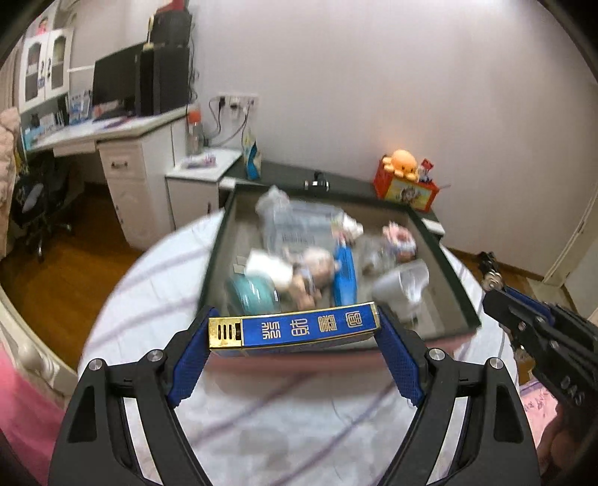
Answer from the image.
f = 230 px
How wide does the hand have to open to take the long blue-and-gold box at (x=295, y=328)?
Best guess: 1.6 centimetres.

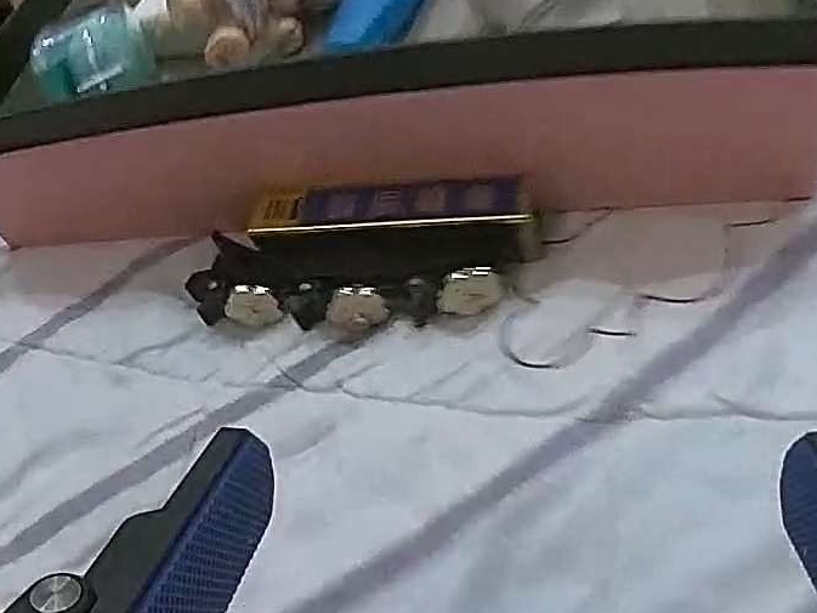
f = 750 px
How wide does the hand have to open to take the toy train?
Best guess: 3.8 centimetres.

